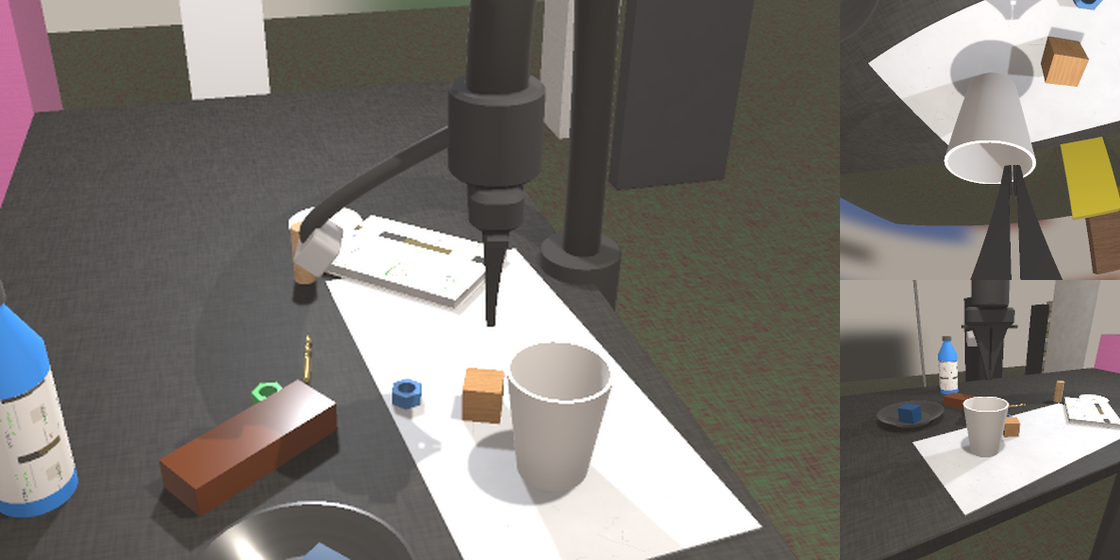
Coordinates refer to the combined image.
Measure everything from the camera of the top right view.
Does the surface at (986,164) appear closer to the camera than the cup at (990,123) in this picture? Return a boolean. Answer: False
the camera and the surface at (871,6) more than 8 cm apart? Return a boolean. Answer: True
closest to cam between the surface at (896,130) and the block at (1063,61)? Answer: block at (1063,61)
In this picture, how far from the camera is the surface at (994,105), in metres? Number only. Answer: 0.19
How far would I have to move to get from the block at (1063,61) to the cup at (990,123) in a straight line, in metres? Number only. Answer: 0.08
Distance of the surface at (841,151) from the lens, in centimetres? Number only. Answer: 41
